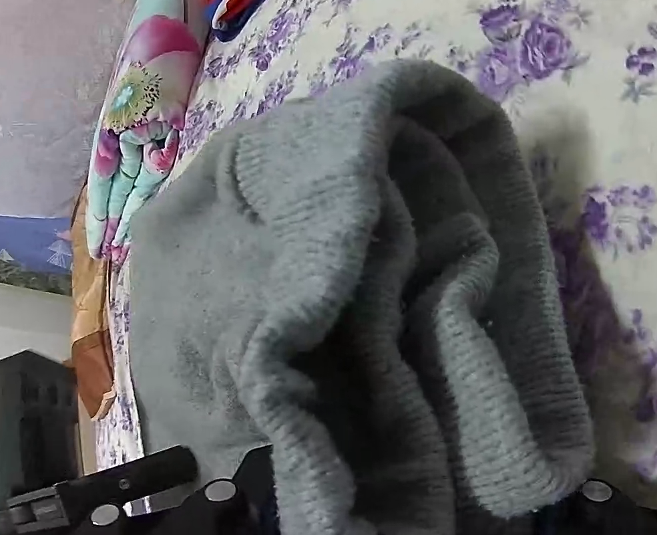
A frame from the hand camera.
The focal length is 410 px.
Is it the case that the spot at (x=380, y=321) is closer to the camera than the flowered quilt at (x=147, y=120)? Yes.
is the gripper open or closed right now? can't tell, fabric hides the fingertips
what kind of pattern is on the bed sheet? it has purple flowers printed on a pale, cream-coloured background.
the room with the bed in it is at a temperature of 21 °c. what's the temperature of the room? the room is at 21 °c.
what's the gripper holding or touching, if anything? a grey piece of fabric
